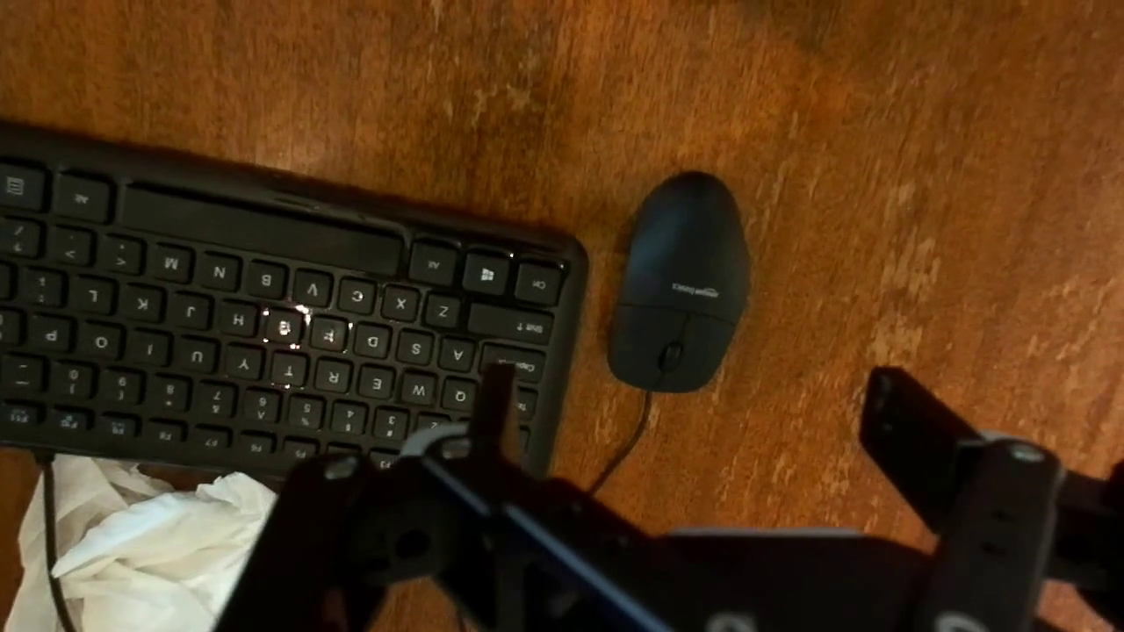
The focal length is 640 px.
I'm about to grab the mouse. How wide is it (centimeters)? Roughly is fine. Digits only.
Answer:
6
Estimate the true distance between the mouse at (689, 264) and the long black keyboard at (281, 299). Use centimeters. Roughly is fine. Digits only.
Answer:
18
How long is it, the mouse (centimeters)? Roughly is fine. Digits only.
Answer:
10
